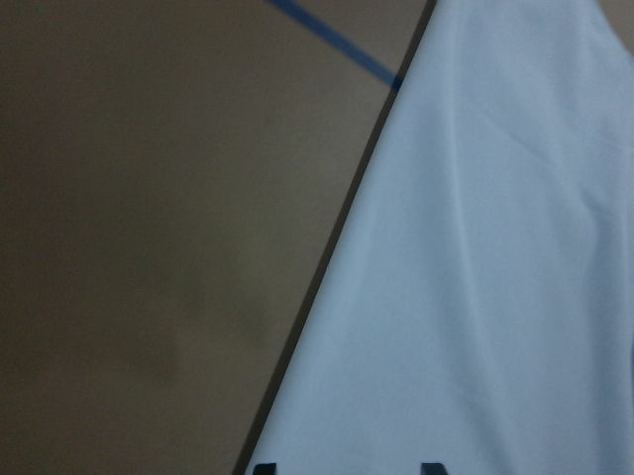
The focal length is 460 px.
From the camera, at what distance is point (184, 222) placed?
21.0 centimetres

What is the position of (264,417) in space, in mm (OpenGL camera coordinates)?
(-25, -83, -216)

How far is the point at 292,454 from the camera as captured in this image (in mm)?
220

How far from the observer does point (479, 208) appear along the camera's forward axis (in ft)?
0.946

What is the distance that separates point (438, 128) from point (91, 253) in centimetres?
20.0

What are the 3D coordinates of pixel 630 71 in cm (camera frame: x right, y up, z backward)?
(25.9, 14.0, -37.9)

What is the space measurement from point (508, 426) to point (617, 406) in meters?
0.104

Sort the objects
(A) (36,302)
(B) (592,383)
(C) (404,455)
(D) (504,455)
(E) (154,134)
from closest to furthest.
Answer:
1. (A) (36,302)
2. (E) (154,134)
3. (C) (404,455)
4. (D) (504,455)
5. (B) (592,383)

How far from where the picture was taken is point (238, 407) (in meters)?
0.211

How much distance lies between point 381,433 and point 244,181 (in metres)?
0.149

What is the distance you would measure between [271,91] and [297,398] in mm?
154

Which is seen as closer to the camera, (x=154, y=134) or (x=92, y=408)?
(x=92, y=408)

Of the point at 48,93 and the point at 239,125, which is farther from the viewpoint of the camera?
the point at 239,125

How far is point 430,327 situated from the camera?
261 millimetres

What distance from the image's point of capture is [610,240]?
341 millimetres

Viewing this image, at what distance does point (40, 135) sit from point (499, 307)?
263mm

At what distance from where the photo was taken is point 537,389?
0.971ft

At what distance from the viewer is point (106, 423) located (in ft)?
0.620

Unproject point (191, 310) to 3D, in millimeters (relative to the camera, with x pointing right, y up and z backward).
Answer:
(-57, -32, -208)

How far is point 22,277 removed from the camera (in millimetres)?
181

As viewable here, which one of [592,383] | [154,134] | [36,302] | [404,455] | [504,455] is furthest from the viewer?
[592,383]

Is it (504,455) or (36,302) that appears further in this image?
(504,455)
